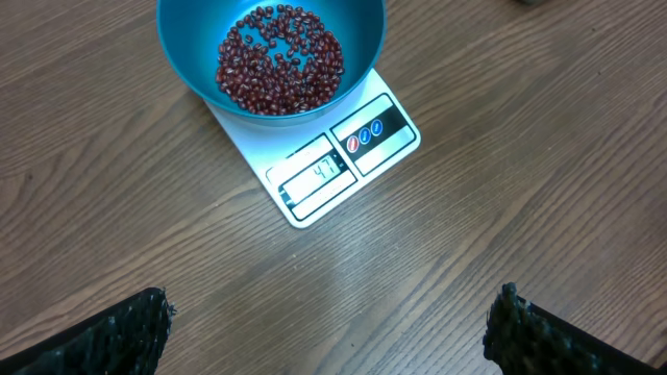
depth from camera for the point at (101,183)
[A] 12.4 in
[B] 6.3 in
A
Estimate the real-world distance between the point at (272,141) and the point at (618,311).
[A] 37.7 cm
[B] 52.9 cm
A
